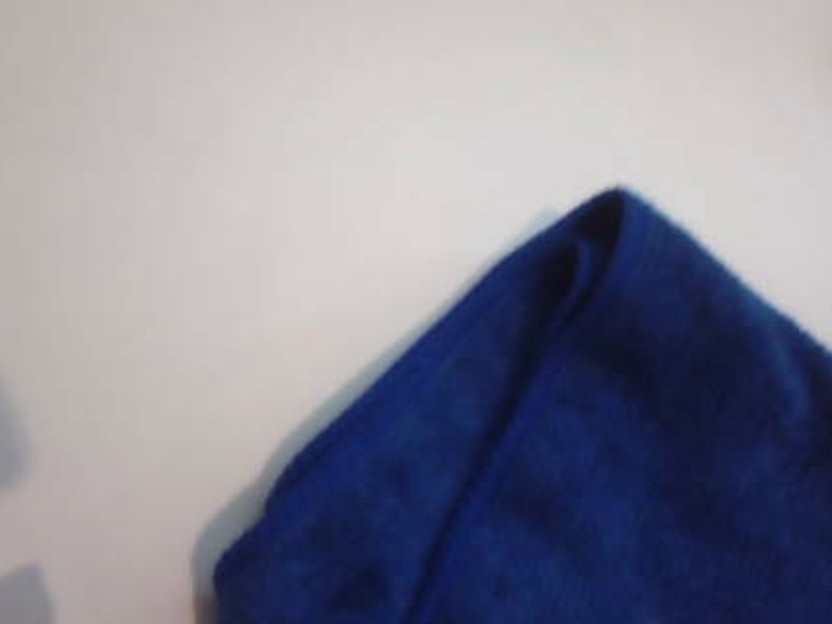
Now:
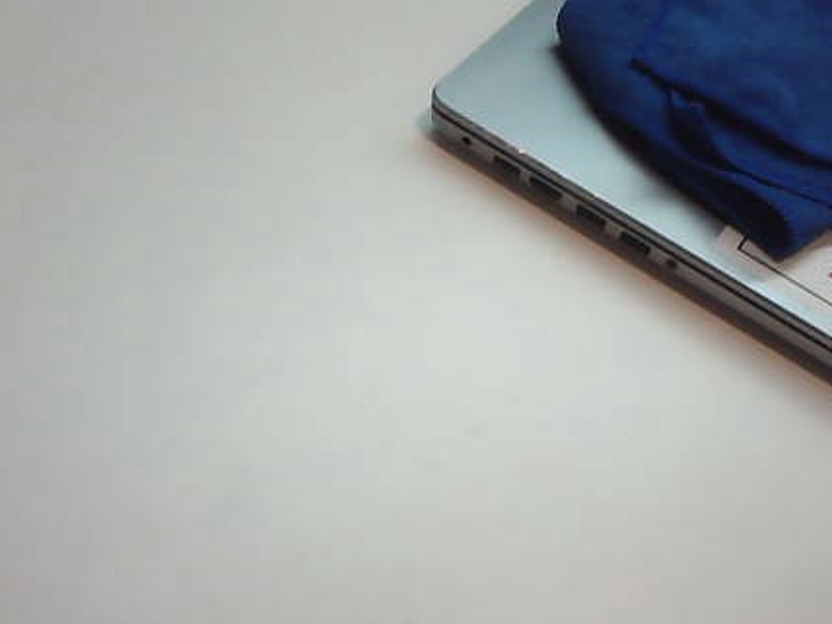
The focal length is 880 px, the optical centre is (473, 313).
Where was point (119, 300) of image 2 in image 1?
[451, 195]
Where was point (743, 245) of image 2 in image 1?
out of view
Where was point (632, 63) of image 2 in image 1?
out of view
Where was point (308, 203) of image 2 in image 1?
[718, 101]
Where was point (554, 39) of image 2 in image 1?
out of view
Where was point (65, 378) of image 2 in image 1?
[367, 310]
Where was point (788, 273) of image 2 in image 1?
out of view
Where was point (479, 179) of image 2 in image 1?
out of view
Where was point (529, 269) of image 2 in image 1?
out of view
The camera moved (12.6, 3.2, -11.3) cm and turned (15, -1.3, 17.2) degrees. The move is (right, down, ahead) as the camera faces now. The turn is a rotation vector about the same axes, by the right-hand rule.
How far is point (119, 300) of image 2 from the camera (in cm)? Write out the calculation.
Same point in image 1: (451, 195)
Lens distortion: small
Without the rotation = (451, 195) rotated by (-15, 1.3, -17.2) degrees = (471, 432)
Shift in x = 471 − 119 = 352 px
Pixels from centre = 471 − 473 = -2 px
Depth = (focal length × move right − pixels from centre × move ahead) / shift = (880 × 12.6 − (-2) × (-11.3)) / 352 = (11088 − 22.6) / 352 = 11065.4 / 352 = 31.4 cm
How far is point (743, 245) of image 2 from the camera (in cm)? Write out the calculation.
Same point in image 1: out of view, so can't triangulate
Depth ≈ 34.5 cm
